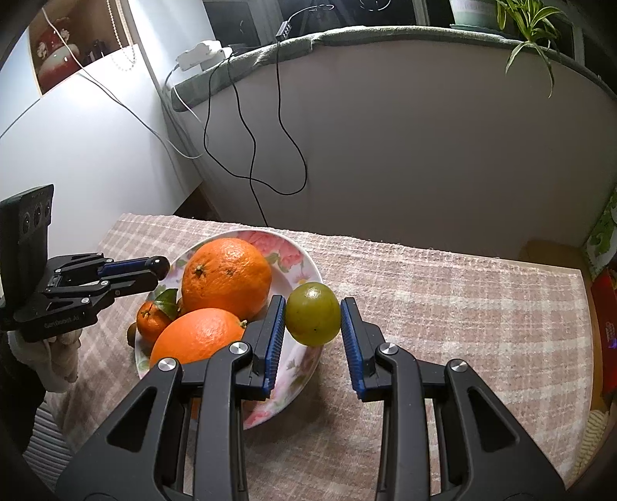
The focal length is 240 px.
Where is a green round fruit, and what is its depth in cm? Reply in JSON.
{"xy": [313, 313], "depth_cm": 11.3}
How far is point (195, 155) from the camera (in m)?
0.622
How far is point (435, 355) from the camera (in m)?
0.138
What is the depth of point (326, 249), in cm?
22.6
